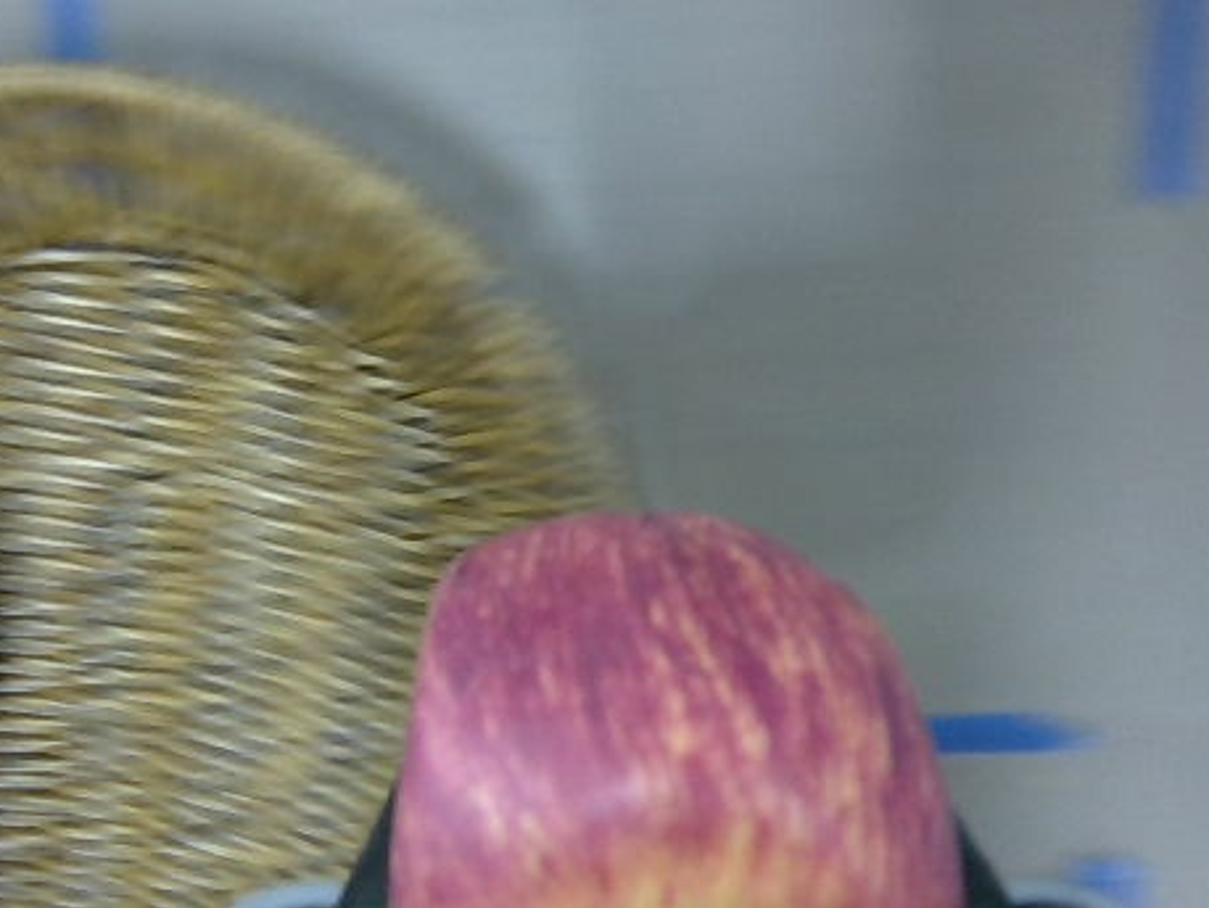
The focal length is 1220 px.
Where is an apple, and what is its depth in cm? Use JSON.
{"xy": [674, 838], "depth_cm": 10.7}
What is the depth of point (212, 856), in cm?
30.0
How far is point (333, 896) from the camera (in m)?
0.123
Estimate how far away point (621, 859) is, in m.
0.106
